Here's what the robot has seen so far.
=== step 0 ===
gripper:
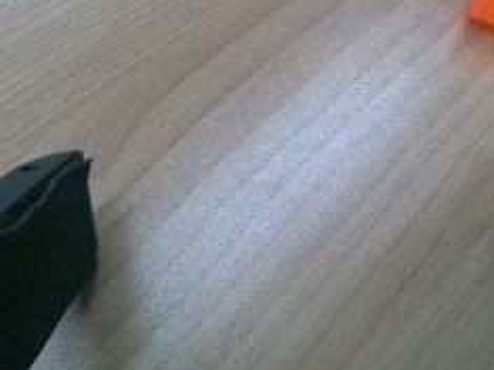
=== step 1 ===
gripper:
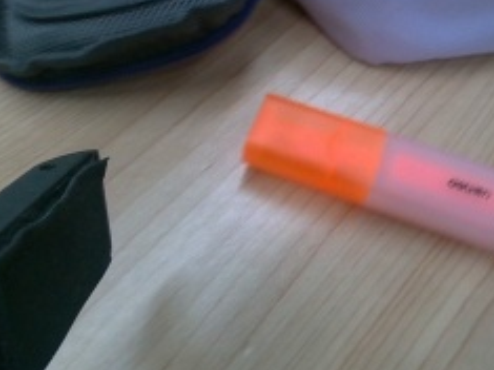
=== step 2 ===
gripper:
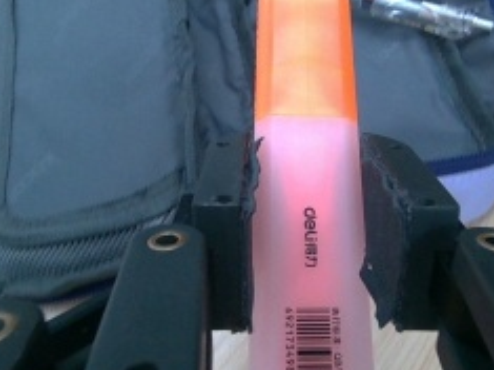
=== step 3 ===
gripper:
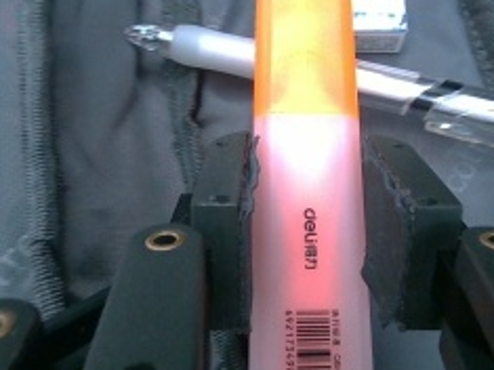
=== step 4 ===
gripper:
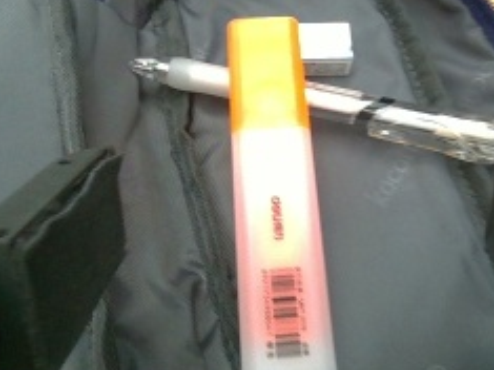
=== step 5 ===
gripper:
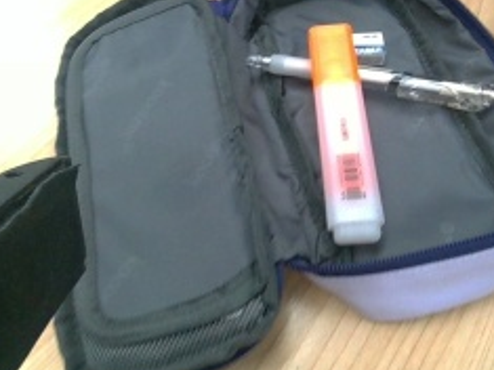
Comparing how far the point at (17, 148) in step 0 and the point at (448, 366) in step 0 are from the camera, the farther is the point at (17, 148) in step 0.
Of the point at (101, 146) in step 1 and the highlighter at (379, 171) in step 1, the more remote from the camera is the point at (101, 146) in step 1.
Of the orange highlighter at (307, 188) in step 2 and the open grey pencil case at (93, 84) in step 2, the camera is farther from the open grey pencil case.
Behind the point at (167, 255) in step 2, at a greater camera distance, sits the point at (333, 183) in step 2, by 2.0 cm.
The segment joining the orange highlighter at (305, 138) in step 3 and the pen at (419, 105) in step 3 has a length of 4.5 cm.
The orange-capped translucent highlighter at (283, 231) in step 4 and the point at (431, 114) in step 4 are 7.0 cm apart.
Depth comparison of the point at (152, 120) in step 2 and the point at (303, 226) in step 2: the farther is the point at (152, 120) in step 2.
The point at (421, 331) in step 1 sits 12.8 cm from the camera.
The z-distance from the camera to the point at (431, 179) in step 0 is 10.2 cm.
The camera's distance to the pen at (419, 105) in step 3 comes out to 11.7 cm.
